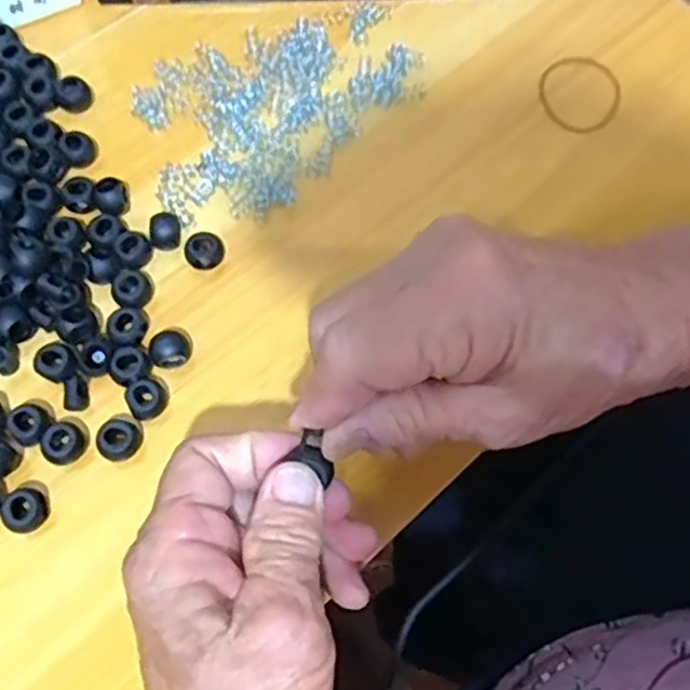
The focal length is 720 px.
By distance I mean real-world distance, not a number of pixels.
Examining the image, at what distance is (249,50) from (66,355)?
0.195m

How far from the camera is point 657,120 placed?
39.3 cm

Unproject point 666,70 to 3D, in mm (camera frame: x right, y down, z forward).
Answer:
(175, -149, 401)

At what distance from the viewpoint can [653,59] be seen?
40.5 centimetres

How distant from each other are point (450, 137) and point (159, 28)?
6.67 inches

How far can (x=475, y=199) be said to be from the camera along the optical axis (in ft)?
1.216

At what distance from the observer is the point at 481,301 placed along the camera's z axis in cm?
20.6

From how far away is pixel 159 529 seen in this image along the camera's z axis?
0.752 feet

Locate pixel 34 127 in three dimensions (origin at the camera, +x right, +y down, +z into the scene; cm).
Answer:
(-15.4, -10.7, 35.6)

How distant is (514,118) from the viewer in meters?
0.393

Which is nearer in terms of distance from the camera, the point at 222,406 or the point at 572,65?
the point at 222,406

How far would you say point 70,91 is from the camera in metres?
0.364

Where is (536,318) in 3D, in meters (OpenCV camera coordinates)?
(0.055, -0.008, 0.211)

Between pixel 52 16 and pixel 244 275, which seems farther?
pixel 52 16

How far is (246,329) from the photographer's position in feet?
1.098

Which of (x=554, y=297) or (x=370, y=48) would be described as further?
(x=370, y=48)

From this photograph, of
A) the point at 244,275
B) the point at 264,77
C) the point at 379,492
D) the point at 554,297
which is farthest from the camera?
the point at 264,77

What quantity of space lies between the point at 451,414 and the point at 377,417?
0.081ft

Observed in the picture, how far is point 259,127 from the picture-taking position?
1.217 feet

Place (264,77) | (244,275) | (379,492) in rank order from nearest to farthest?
(379,492) < (244,275) < (264,77)

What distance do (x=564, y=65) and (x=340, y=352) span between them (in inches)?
10.64

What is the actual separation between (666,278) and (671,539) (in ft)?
0.791

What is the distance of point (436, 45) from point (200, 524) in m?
0.296
